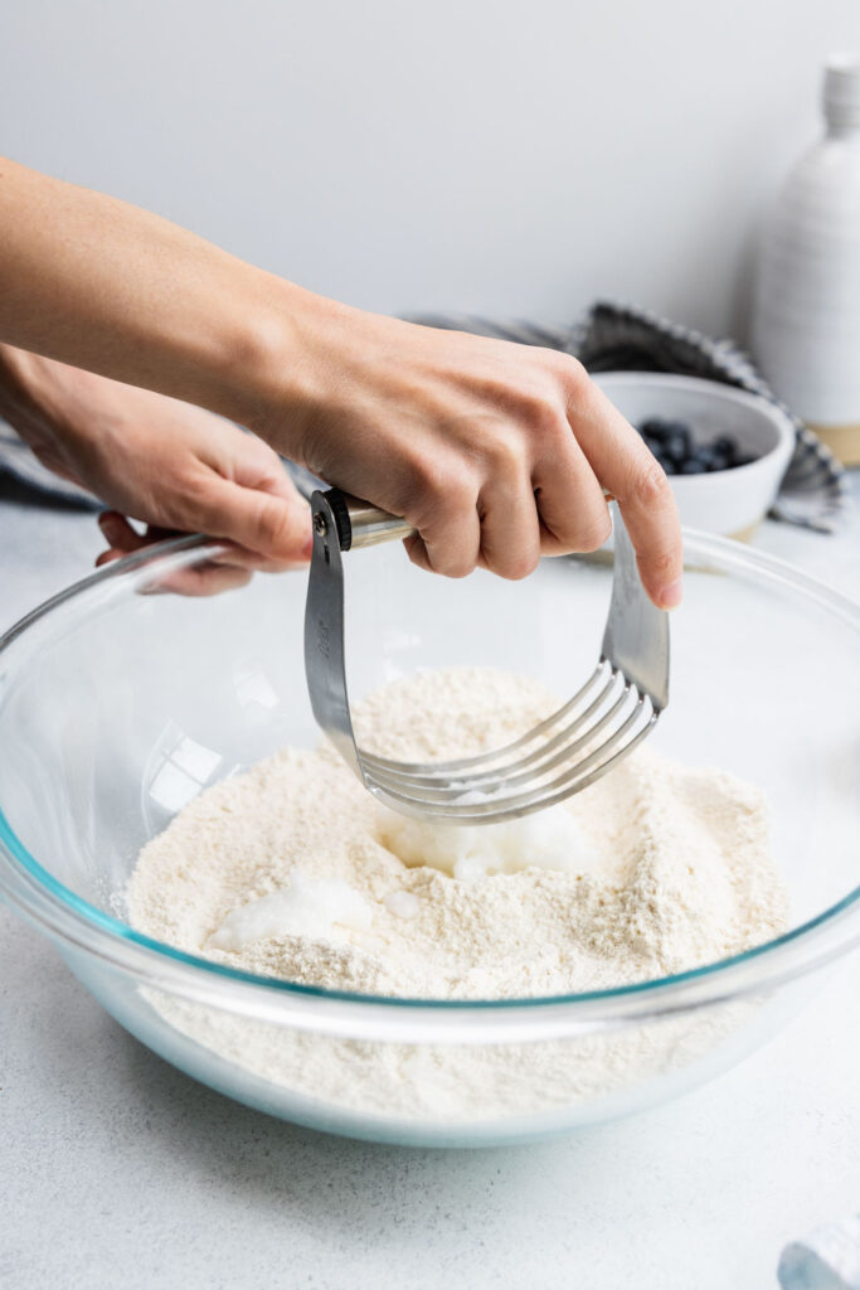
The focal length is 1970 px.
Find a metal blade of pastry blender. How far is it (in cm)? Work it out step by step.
Pixel: (524, 757)
Edge pixels: (305, 636), (642, 737)
Apparent span = √((642 - 305)² + (737 - 636)²) = 352 px
True span ≈ 11.0 cm
Distance = focal length · true span / apparent span = 1970 · 11.0 / 352 = 61.6 cm
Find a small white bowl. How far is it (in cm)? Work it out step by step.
Pixel: (704, 423)
Edge pixels: (640, 372), (771, 503)
Apparent span = √((771 - 640)² + (503 - 372)²) = 185 px
True span ≈ 8.5 cm
Distance = focal length · true span / apparent span = 1970 · 8.5 / 185 = 90.5 cm
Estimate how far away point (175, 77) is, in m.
0.93
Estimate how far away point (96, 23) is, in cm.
91.3
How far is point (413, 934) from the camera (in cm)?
58.0
